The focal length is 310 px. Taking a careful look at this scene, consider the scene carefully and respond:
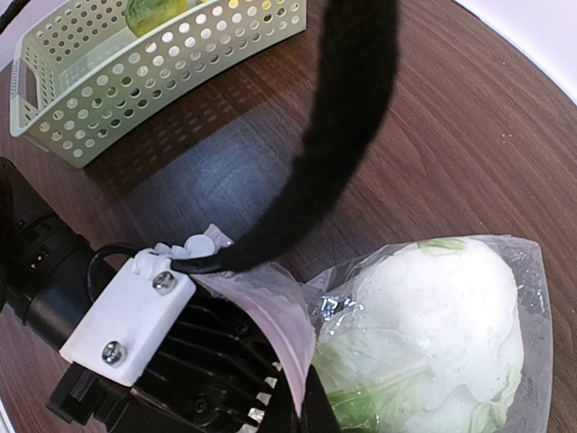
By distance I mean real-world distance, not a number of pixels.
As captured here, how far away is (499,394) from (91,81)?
1.108 feet

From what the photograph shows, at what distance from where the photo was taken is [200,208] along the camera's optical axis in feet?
0.725

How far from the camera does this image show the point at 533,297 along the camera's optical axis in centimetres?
18.1

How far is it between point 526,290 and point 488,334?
0.308 feet

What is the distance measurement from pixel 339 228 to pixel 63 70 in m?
0.395

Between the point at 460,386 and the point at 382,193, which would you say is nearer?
the point at 460,386

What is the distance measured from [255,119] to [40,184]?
23.9cm

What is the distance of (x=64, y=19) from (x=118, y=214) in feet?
0.883

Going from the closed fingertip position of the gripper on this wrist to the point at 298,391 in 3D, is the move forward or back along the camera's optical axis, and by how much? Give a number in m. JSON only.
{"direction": "back", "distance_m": 0.020}

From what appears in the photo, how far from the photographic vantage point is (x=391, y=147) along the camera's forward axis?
227 millimetres

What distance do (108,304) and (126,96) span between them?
0.620ft

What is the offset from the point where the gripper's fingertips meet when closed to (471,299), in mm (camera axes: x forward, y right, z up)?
(45, 91, 10)

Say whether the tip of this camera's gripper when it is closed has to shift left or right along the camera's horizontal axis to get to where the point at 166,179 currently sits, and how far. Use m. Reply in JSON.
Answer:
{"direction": "left", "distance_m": 0.104}

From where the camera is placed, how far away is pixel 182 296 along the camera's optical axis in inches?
3.40

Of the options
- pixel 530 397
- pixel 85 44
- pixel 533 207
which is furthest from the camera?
pixel 85 44

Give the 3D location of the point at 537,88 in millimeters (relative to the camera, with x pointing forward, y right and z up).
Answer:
(244, 272, 140)

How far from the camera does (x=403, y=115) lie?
237 mm

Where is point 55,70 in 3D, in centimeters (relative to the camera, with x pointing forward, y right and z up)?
(28.0, -30.5, 18.5)

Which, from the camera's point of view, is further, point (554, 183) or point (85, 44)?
point (85, 44)

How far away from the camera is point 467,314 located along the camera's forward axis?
0.443 feet

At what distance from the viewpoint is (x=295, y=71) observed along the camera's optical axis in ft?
0.850

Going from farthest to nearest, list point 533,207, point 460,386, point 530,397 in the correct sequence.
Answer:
point 533,207 > point 530,397 > point 460,386

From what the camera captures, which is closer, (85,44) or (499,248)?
(499,248)

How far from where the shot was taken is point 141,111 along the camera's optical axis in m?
0.237

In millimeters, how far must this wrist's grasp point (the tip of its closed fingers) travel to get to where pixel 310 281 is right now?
107

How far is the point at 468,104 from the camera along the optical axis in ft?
0.782

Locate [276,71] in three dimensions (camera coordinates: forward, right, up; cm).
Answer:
(26.0, -1.5, 13.1)
